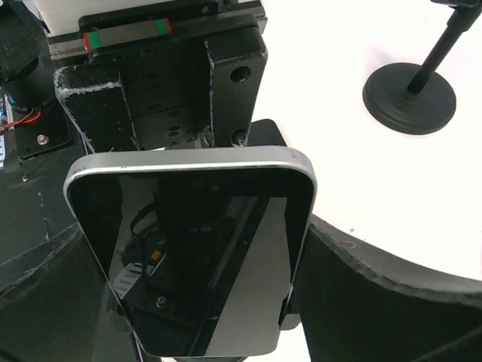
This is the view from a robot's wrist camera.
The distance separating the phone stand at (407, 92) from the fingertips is 43.1 centimetres.
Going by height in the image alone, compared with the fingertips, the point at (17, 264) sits lower.
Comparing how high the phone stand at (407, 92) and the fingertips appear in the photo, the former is higher.
